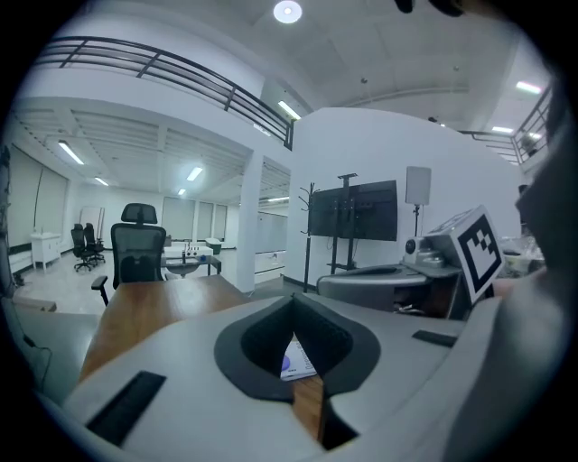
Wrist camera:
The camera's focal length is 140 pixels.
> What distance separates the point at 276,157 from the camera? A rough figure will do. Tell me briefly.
8 feet.
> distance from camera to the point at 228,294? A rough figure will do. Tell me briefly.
About 2 feet.
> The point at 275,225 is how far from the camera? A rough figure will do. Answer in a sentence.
The camera is 10 feet from the point at 275,225.
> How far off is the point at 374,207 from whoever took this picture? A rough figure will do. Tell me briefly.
Roughly 5 feet.
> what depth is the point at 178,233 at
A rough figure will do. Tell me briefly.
Maybe 15 feet.
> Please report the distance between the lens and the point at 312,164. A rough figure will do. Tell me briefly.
8 feet or so.
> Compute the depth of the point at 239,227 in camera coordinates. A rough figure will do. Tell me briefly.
Somewhere near 7 feet.
